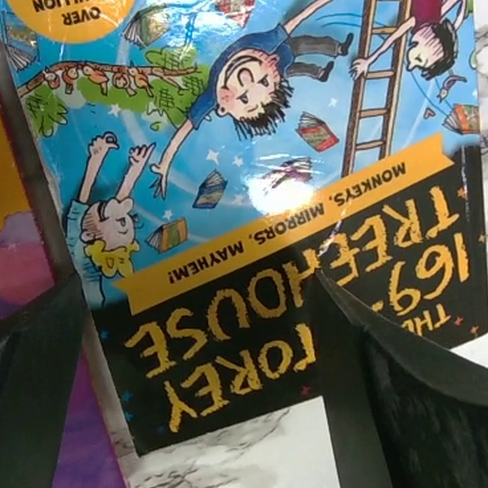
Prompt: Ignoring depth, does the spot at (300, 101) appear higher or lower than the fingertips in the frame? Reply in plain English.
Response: In the frame, the spot at (300, 101) appears higher than the fingertips.

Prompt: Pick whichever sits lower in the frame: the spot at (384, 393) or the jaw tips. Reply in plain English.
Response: In the frame, the spot at (384, 393) appears lower than the jaw tips.

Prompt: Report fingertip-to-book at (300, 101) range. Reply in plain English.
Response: The distance separating the book at (300, 101) from the fingertips is 6.1 cm.

